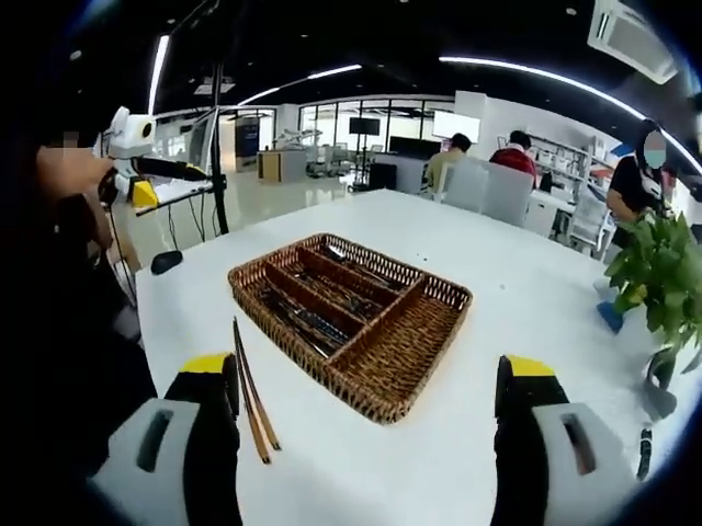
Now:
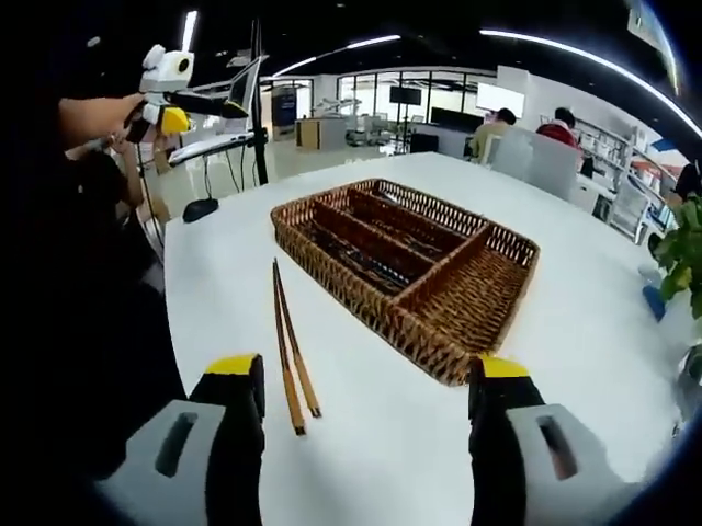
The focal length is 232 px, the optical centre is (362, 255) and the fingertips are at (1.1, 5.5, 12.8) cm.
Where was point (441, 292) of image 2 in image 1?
[375, 345]
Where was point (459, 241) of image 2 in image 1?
[392, 297]
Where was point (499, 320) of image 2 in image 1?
[427, 366]
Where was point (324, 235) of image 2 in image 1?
[275, 294]
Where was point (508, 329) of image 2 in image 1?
[432, 373]
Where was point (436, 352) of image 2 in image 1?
[363, 400]
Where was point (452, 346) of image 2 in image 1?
[372, 397]
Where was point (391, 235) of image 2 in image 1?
[332, 293]
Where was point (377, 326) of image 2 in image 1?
[319, 378]
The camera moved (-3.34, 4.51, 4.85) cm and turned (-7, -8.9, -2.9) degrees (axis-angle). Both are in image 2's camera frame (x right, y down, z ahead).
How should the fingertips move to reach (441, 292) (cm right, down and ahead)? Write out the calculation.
Same point in image 1: (375, 345)
Lens distortion: too large to triangulate
Depth ≈ 26.5 cm
Right of the camera ≈ 9.5 cm
Down from the camera ≈ 4.5 cm
From the fingertips = (right, down, depth) - fingertips = (9.5, 4.5, 26.5) - (1.1, 5.5, 12.8) = (8.4, -1.0, 13.7) cm
Would closing now pinch that exact spot? no
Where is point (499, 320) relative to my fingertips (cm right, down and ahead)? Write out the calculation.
Same point in image 1: (427, 366)
Lens distortion: too large to triangulate
Depth ≈ 22.5 cm
Right of the camera ≈ 15.7 cm
Down from the camera ≈ 7.5 cm
From the fingertips = (right, down, depth) - fingertips = (15.7, 7.5, 22.5) - (1.1, 5.5, 12.8) = (14.6, 2.0, 9.7) cm
Would closing now pinch that exact spot? no
